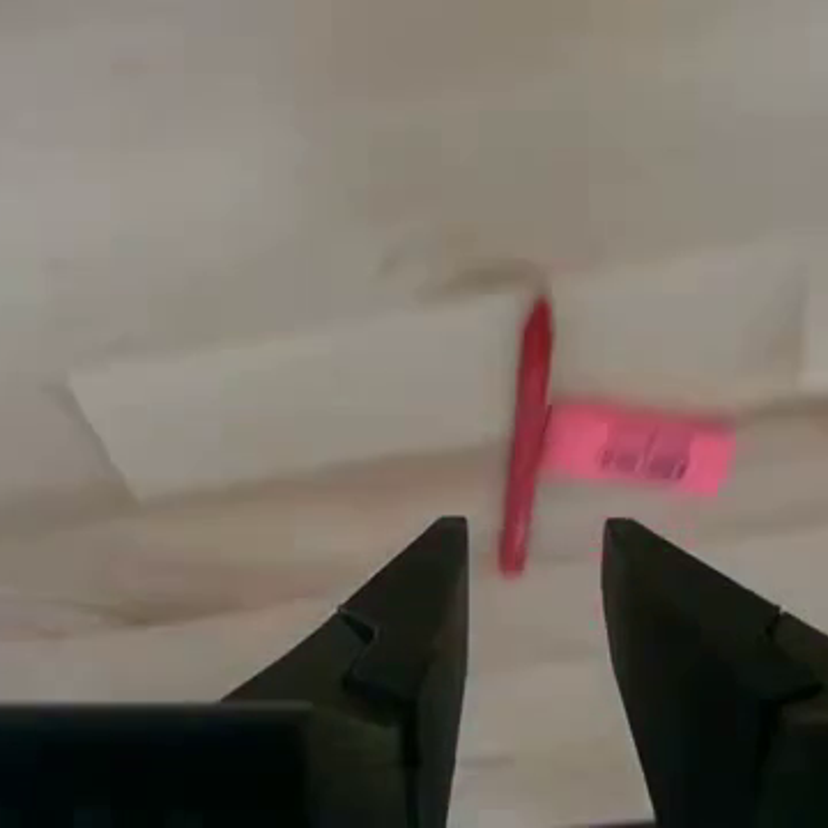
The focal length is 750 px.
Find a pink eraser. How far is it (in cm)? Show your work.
Pixel: (619, 445)
Edge pixels: (548, 434), (730, 460)
Apparent span = sqrt((730 - 548)^2 + (460 - 434)^2) = 184 px
Physical span: about 5.0 cm
Depth = focal length * physical span / apparent span = 750 * 5.0 / 184 = 20.4 cm
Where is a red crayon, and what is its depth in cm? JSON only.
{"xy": [532, 394], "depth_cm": 19.0}
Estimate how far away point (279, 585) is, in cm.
23.8
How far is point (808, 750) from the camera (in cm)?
5.4
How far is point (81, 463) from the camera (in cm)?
21.3
